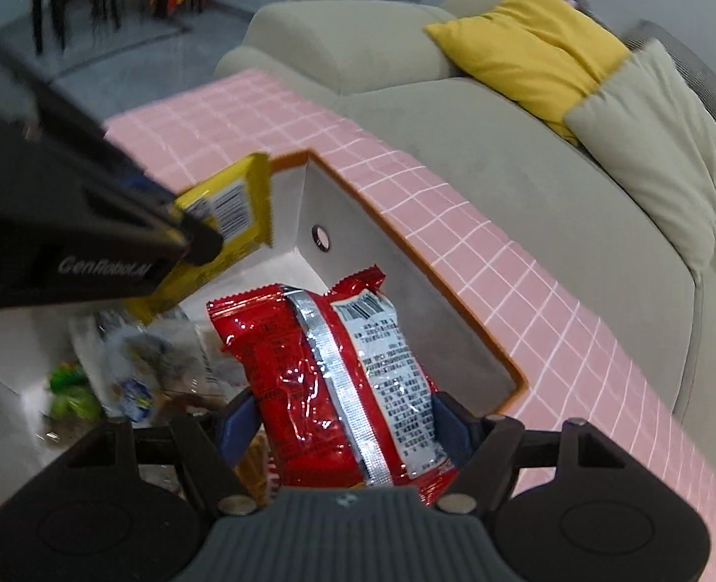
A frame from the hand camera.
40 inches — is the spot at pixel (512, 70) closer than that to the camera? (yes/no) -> yes
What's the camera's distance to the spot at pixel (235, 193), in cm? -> roughly 14.9 centimetres
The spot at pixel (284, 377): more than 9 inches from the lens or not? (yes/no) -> no
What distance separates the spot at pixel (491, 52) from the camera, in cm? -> roughly 64.3 centimetres
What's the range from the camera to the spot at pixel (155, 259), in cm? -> roughly 8.4 centimetres
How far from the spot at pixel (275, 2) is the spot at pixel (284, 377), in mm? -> roughly 2319 millimetres
